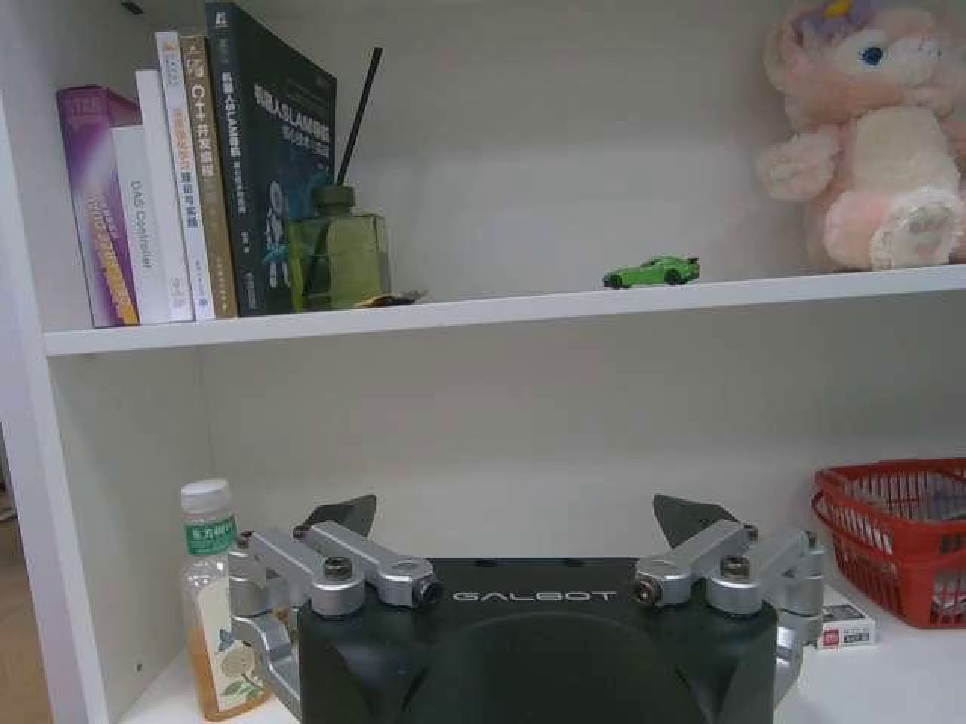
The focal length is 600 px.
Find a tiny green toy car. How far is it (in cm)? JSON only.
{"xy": [666, 270], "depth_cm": 49.5}
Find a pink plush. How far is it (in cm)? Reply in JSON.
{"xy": [870, 79], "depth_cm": 54.4}
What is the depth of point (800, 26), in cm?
58.6
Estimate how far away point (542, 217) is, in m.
0.679
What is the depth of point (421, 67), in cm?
65.9
